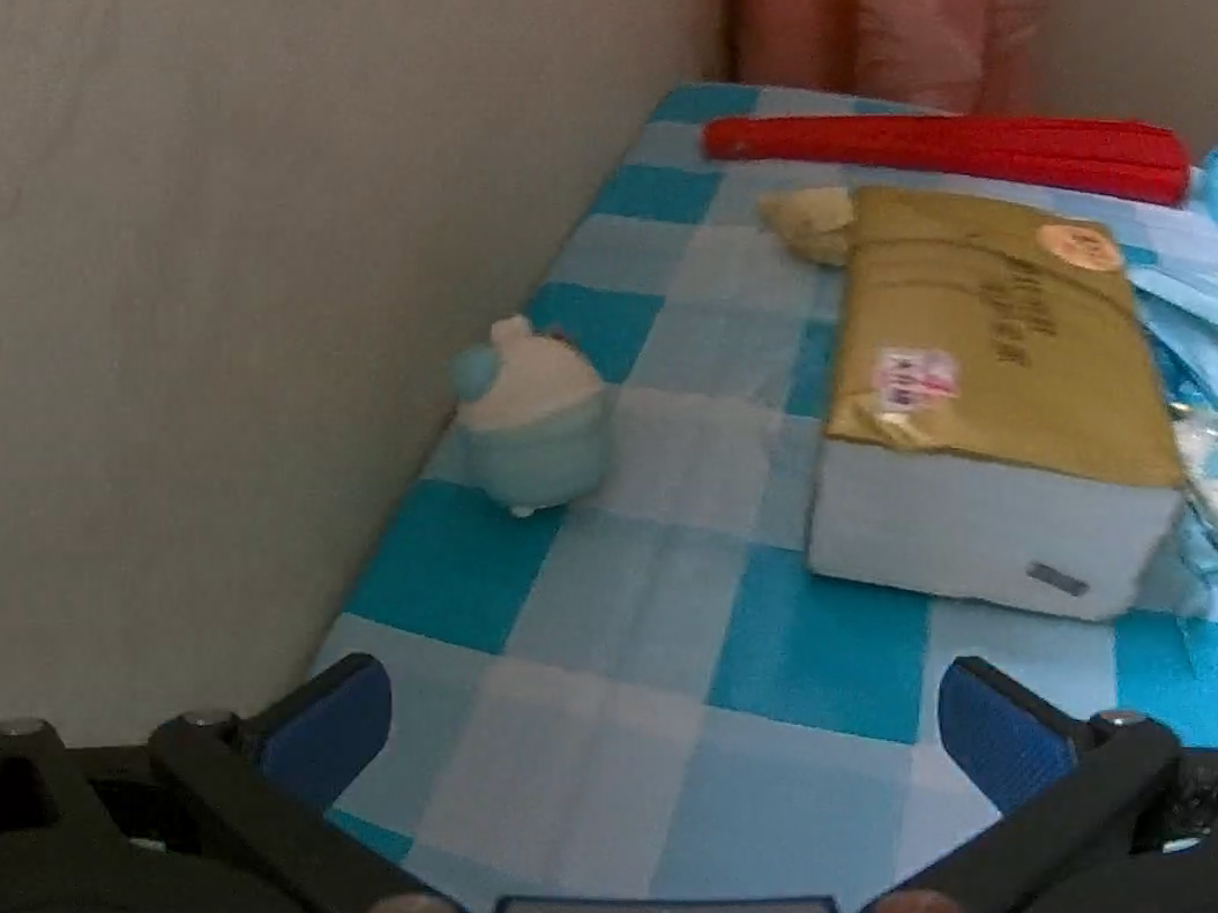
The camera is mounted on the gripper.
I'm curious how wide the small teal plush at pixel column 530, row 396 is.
About 1.7 in across.
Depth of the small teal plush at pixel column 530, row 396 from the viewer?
The small teal plush at pixel column 530, row 396 sits about 9.3 in away.
